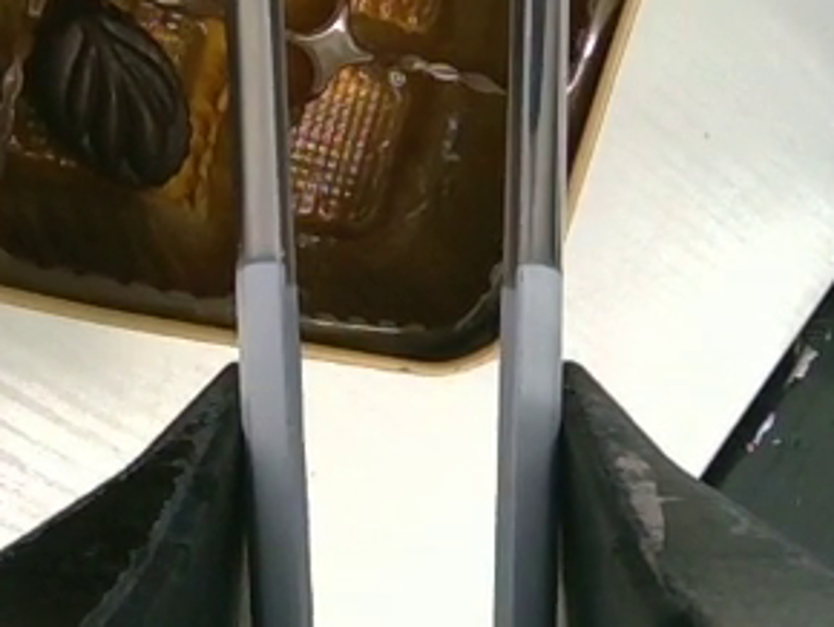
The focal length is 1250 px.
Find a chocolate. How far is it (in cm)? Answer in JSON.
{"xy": [110, 102], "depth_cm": 20.2}
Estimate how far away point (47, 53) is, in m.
0.195
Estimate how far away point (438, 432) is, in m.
0.275
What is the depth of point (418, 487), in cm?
27.6
